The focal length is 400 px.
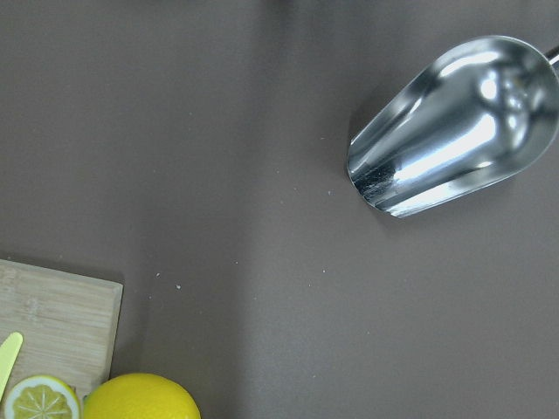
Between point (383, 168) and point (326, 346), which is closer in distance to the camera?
point (383, 168)

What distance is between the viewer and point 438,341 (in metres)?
0.33

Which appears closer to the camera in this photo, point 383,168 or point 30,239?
point 383,168

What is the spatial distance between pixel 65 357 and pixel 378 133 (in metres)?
0.30

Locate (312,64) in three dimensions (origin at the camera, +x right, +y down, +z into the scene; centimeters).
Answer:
(2.5, -11.4, 31.8)

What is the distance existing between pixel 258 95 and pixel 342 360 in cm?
22.7

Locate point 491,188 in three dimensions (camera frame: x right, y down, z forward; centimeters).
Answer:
(16.8, -1.5, 32.1)

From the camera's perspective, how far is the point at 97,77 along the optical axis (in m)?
0.32

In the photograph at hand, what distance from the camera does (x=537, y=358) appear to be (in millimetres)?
329

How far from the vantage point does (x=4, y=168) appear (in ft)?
1.08

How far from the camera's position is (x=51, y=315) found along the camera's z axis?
1.046 feet

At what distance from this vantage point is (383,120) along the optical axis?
303 millimetres

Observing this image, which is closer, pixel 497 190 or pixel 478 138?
pixel 478 138

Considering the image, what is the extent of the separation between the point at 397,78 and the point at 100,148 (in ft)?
0.80

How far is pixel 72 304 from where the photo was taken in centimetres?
31.8

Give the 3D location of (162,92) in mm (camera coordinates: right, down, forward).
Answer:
(-95, -92, 323)

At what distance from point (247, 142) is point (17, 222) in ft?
0.66

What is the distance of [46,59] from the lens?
1.062ft

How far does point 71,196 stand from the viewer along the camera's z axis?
330 mm

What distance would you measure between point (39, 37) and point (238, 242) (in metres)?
0.23

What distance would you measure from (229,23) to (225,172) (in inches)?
4.62
